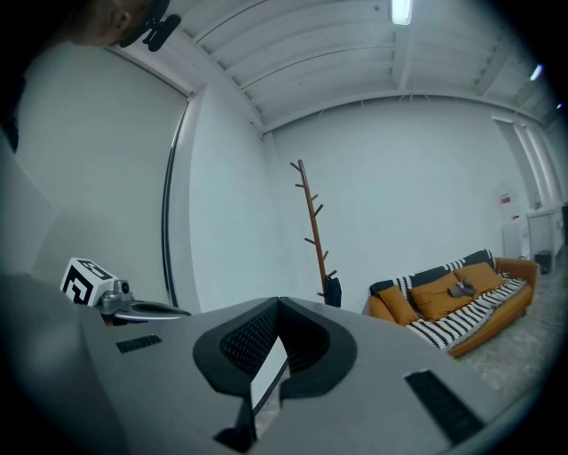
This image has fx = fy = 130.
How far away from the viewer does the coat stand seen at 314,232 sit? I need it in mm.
778
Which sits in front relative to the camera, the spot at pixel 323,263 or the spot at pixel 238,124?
spot at pixel 323,263
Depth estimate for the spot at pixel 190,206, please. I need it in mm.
550
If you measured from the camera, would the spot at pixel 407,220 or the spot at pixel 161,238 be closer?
spot at pixel 161,238
